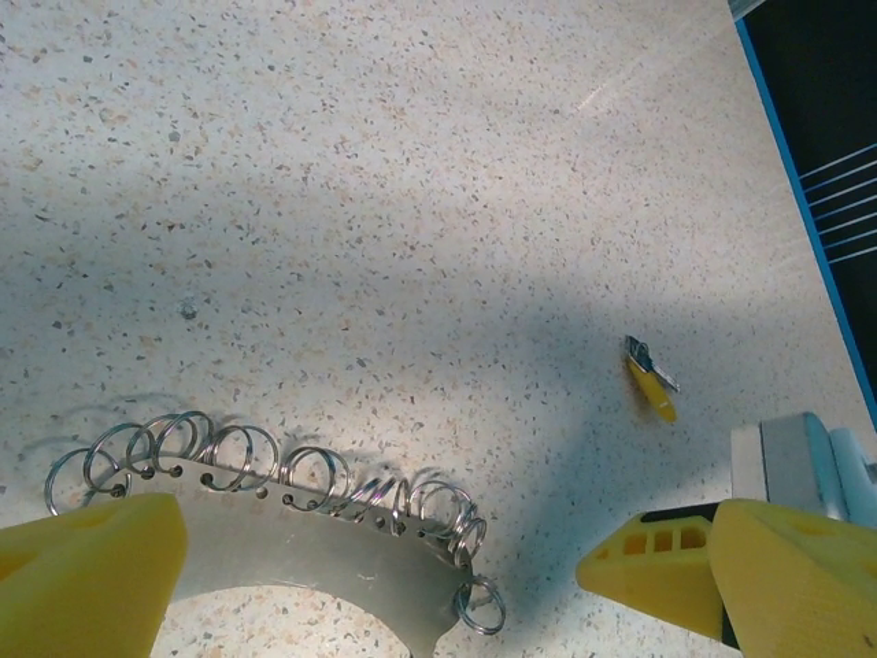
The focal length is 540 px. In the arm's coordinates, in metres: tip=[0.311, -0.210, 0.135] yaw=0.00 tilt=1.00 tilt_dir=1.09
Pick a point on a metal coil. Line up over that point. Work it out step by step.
Metal coil: pixel (463, 533)
Where the gripper would land: (242, 525)
Offset right in the picture ~ 0.098 m
Offset up in the picture ~ -0.001 m
Picture right, in the arm's axes = (cos(yaw), sin(yaw)) = (cos(0.00), sin(0.00)) = (1.000, 0.000)
Picture up, in the arm's axes = (-sin(yaw), cos(yaw)) = (0.000, 1.000)
Move = offset right * picture right + offset up * picture up = 0.098 * (1.000, 0.000) + (-0.001) * (0.000, 1.000) = (0.098, -0.001) m
Target = tip + move = (0.311, -0.210) + (0.098, -0.001) = (0.409, -0.211) m
Length of the move = sqrt(0.098**2 + (-0.001)**2) = 0.098 m
Lined up before moving (within 0.02 m)? 0.098 >= 0.02, so no
